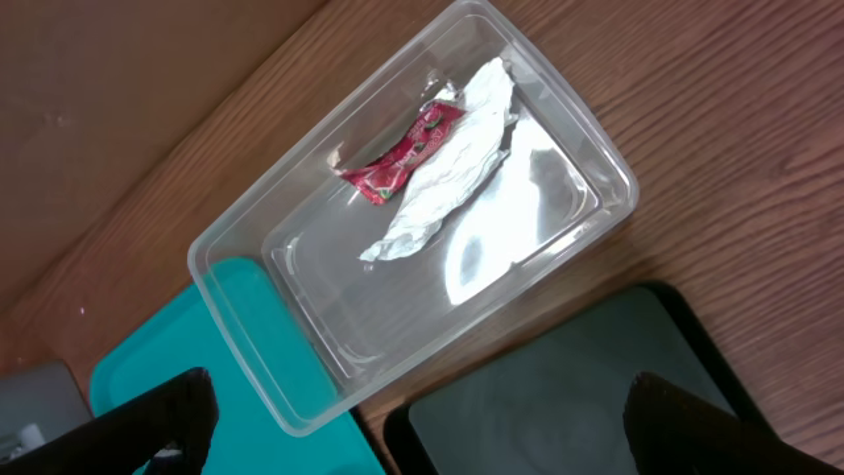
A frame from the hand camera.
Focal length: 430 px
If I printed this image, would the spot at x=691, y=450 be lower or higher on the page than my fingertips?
lower

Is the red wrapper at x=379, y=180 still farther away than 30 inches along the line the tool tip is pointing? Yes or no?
no

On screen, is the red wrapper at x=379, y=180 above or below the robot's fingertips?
above

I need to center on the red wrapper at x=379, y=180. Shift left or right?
left

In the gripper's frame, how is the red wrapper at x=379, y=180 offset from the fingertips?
1.5 inches left / 1.8 inches down / 12.1 inches forward

